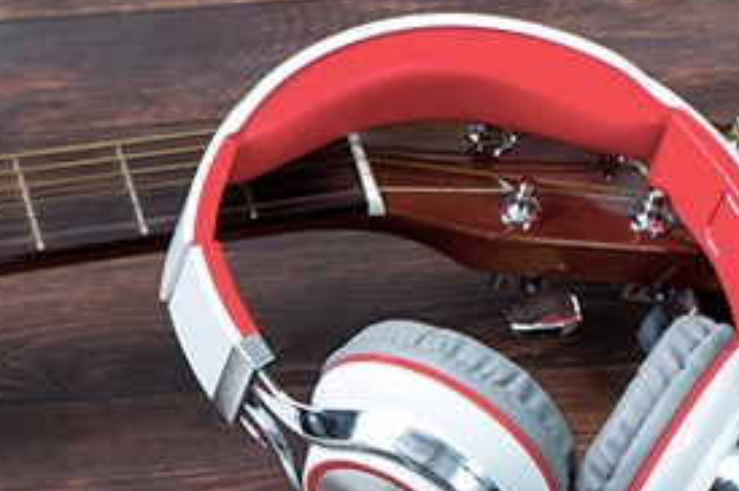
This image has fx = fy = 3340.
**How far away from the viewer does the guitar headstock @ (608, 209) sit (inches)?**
40.8

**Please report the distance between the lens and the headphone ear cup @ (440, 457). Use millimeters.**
919

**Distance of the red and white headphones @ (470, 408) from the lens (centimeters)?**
92.1

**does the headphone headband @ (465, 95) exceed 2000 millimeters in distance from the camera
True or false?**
False.

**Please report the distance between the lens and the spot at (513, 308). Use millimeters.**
1073

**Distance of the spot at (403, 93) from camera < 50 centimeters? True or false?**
False.

